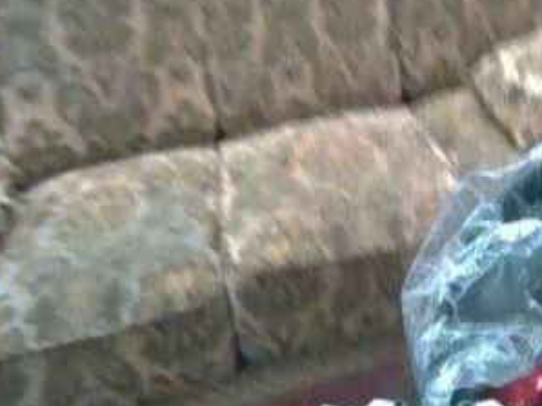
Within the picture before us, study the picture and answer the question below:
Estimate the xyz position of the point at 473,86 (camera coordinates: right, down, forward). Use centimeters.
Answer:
(57.6, -25.4, 162.1)

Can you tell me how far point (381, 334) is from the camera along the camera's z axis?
1227 mm

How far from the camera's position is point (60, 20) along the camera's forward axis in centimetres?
160.0

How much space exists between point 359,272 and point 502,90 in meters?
0.606

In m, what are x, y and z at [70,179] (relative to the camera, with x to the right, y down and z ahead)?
(-0.493, -0.047, 1.617)

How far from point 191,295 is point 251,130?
579 mm

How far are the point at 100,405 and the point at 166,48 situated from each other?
732mm

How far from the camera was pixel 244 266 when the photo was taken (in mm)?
1183

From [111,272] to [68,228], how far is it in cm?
22.4

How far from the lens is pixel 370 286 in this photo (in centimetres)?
118.2

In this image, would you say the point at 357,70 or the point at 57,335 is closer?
the point at 57,335

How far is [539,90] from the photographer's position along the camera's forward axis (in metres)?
1.358

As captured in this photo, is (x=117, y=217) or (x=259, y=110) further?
(x=259, y=110)

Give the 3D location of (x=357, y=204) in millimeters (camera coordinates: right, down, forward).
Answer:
(182, 1, 1247)

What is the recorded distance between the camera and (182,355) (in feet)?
3.922

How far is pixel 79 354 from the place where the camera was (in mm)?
1168

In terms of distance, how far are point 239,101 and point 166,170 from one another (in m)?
0.247

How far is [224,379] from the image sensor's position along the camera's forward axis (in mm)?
1230

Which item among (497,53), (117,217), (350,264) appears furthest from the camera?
(497,53)

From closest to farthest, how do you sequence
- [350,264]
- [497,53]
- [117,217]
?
[350,264]
[117,217]
[497,53]

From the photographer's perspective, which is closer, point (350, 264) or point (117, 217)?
point (350, 264)

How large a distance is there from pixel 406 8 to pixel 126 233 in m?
0.886

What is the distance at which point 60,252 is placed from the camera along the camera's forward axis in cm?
131.5
